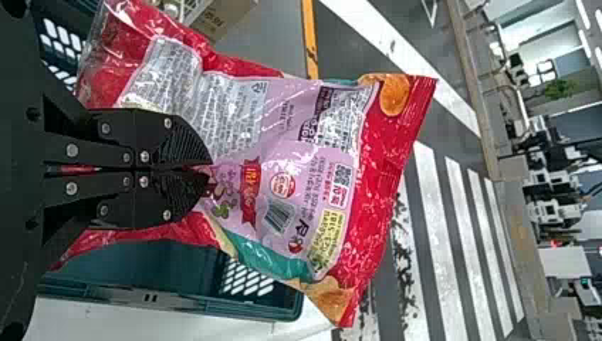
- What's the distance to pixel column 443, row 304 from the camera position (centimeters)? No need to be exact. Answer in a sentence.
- The depth of pixel column 443, row 304 is 275 cm.
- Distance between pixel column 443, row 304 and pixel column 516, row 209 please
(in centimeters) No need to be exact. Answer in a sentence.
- A straight line from pixel column 443, row 304 to pixel column 516, row 209 would be 453 cm long.
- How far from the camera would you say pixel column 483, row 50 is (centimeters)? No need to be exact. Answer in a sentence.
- In this image, the depth of pixel column 483, row 50 is roughly 681 cm.
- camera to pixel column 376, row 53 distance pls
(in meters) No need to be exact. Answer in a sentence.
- Pixel column 376, row 53 appears at a camera distance of 2.99 m.
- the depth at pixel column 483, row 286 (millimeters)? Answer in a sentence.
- From the viewpoint of this photo, pixel column 483, row 286 is 3736 mm away.
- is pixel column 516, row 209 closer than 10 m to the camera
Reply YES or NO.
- YES
